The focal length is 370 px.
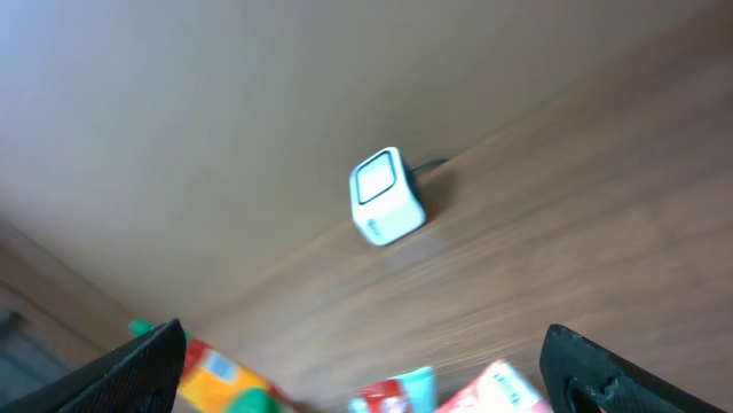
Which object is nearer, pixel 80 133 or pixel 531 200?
pixel 531 200

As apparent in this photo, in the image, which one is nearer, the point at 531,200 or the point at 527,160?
the point at 531,200

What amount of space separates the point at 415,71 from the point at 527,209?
0.902 feet

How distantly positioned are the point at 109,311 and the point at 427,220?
0.903 m

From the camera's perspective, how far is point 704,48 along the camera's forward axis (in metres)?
0.400

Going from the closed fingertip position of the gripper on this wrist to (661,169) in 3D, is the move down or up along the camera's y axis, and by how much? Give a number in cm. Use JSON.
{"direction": "up", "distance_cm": 6.6}

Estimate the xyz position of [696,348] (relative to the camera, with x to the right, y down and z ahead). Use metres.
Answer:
(0.190, 0.081, 0.210)

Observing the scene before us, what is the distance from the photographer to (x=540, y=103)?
1.803 feet

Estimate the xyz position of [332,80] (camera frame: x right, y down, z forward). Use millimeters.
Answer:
(-47, -194, 578)

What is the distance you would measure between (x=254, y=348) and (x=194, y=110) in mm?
409

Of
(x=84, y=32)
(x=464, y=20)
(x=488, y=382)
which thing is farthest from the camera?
(x=84, y=32)

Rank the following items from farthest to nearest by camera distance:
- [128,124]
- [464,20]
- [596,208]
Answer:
[128,124], [464,20], [596,208]

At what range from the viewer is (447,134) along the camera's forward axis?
597mm

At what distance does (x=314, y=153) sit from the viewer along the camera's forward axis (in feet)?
2.135

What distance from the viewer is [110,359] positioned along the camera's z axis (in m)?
0.071

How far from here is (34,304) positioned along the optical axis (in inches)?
33.59

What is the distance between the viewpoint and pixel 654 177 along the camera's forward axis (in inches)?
12.51

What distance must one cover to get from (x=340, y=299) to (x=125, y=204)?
564 millimetres

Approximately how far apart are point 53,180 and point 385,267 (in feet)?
2.470

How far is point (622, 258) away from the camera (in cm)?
28.0

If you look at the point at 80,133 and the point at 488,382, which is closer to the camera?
the point at 488,382

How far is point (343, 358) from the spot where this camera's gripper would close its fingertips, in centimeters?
34.3

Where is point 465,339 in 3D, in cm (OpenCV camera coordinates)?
(8.9, 11.6, 32.2)

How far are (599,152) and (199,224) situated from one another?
71.8 cm

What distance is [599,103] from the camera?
1.490ft

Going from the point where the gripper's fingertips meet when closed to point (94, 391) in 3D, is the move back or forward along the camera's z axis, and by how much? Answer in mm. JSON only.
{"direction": "back", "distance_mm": 31}

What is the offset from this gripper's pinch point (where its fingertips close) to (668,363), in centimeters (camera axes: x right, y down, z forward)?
(17.7, 5.6, 11.8)
